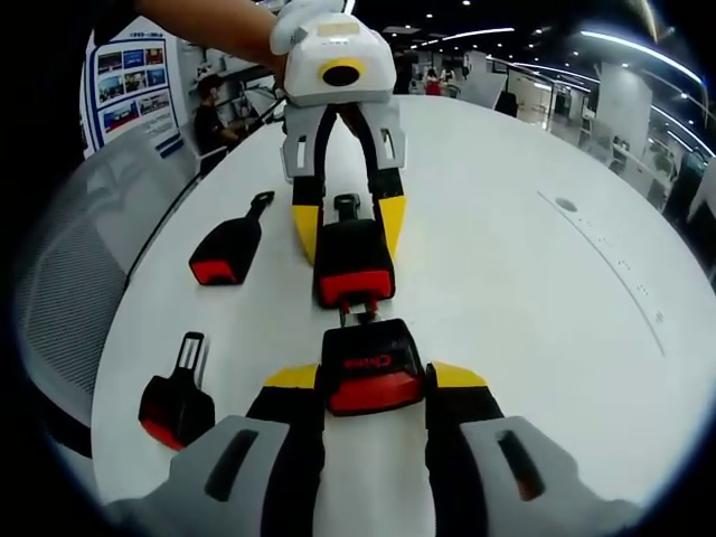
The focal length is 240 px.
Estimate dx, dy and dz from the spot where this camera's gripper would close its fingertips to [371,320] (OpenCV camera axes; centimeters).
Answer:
(0.0, -2.6, 2.1)

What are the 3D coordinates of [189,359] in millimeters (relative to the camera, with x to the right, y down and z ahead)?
(-122, 67, 121)

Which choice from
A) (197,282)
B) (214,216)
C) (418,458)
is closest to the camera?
(418,458)

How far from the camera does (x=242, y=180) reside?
35.9 centimetres

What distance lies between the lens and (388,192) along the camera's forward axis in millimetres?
184

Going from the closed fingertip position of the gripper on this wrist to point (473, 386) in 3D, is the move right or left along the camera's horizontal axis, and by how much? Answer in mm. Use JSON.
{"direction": "right", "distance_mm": 40}

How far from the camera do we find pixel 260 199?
276 mm

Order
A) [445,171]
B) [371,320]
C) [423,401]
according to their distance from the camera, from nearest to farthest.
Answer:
1. [423,401]
2. [371,320]
3. [445,171]

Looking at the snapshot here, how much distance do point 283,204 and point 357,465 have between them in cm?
27.3

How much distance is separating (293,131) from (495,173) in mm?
306

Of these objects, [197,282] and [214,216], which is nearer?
[197,282]

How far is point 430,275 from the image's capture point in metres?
0.18

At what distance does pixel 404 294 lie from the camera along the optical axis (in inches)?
6.48

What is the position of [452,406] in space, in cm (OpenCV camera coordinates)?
(3.1, 5.1, 6.9)

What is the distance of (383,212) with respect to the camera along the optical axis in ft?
0.61

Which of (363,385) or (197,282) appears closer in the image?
(363,385)

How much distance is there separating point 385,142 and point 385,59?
0.234ft

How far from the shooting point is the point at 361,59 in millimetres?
110

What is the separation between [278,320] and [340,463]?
103 mm

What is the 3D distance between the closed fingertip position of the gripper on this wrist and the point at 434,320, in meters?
0.05

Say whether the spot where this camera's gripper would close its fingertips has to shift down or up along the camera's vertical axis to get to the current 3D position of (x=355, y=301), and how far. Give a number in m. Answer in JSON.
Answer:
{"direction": "up", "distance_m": 0.037}

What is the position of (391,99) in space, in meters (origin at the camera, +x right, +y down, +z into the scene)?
(0.021, -0.136, 0.162)

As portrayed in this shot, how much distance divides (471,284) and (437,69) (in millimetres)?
6370

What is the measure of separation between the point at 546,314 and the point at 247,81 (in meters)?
3.81

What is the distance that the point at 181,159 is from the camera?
154.1 cm

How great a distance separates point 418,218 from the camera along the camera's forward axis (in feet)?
0.76

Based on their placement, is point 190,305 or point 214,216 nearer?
point 190,305
